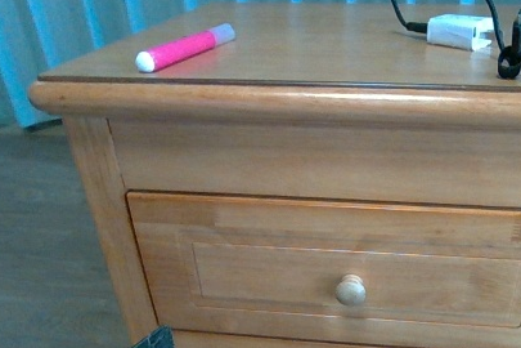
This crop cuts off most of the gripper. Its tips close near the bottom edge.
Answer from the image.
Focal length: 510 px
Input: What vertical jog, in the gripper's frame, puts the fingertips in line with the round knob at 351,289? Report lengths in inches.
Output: 7 in down.
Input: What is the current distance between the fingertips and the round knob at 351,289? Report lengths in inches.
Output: 12 in.
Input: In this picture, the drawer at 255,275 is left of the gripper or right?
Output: Left.
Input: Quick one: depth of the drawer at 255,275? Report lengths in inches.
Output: 17 in.
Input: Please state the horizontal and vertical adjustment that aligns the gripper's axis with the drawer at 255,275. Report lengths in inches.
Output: 3 in to the left; 7 in down.
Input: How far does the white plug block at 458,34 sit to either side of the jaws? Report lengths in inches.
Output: 4 in to the right.
